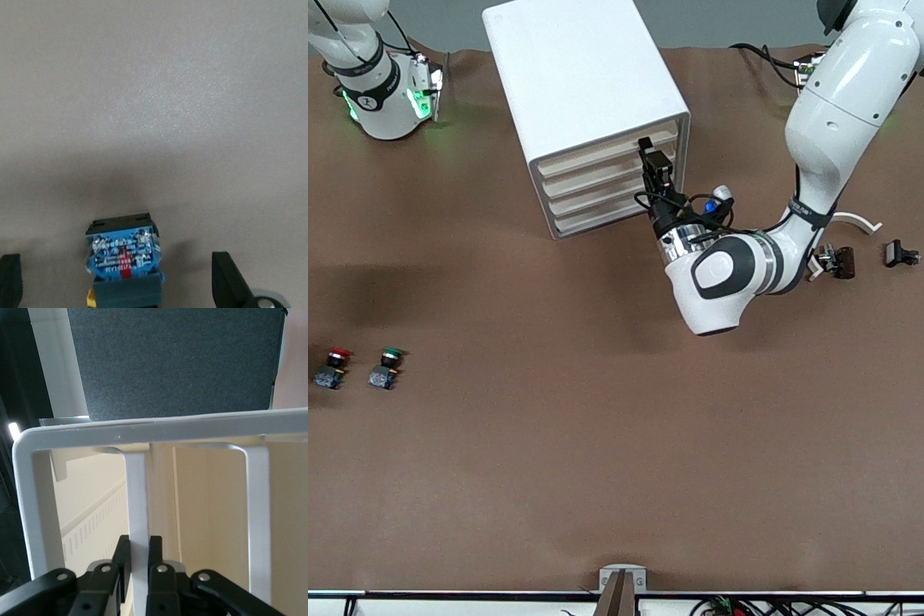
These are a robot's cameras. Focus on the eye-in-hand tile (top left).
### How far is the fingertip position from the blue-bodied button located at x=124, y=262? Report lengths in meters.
0.007 meters.

